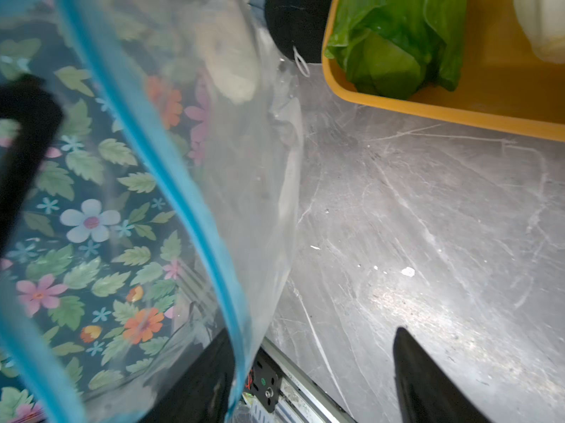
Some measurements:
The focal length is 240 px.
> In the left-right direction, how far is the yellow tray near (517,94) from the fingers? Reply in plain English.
To line the gripper up with the yellow tray near (517,94), it needs to move 16.5 cm to the right.
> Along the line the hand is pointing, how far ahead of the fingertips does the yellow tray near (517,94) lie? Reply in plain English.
Counting only the direction the gripper points, the yellow tray near (517,94) is ahead of the jaw tips by 14.3 cm.
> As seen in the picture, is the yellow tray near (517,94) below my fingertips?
No.
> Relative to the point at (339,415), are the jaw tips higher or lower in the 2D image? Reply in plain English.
In the 2D image, the jaw tips appear higher than the point at (339,415).
